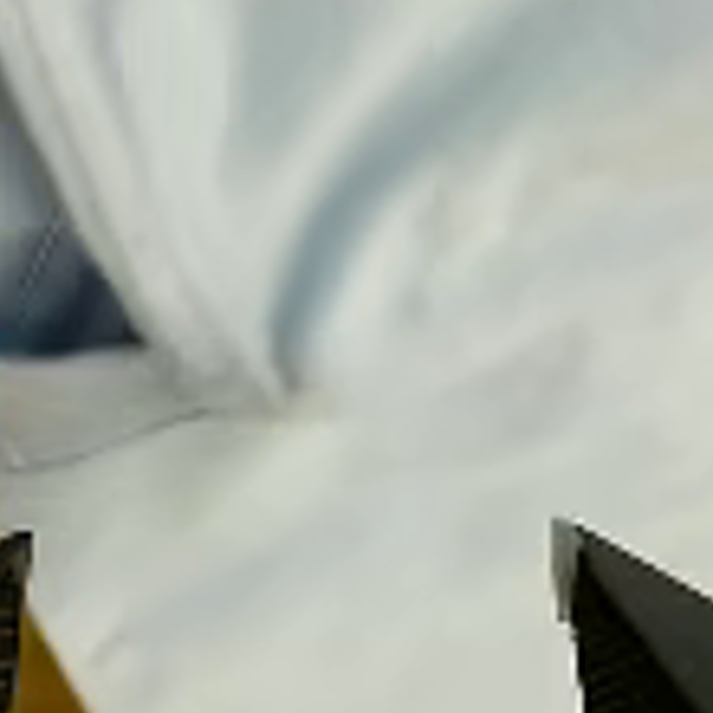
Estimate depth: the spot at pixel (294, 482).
25.7 cm.
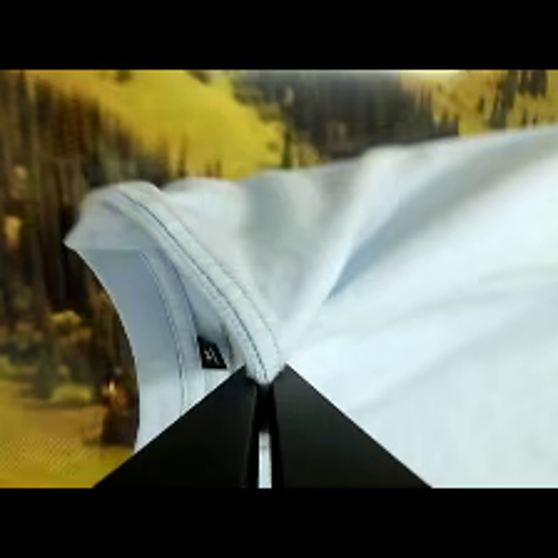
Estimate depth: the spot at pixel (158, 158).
26.6 cm.
